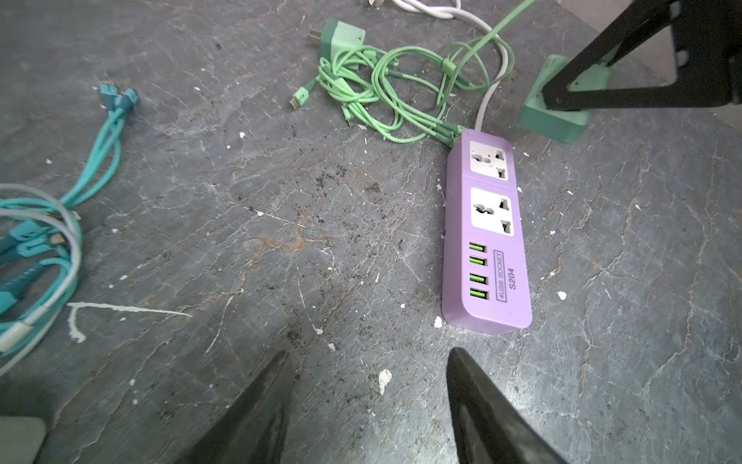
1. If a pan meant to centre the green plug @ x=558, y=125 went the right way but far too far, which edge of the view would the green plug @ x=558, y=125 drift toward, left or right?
Left.
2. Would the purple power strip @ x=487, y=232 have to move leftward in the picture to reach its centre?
Yes.
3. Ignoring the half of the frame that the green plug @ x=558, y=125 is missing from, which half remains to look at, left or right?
Right.
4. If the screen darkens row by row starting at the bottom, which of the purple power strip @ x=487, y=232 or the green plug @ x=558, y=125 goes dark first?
The purple power strip.
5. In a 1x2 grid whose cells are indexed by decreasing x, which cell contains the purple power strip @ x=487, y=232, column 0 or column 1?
Column 0.
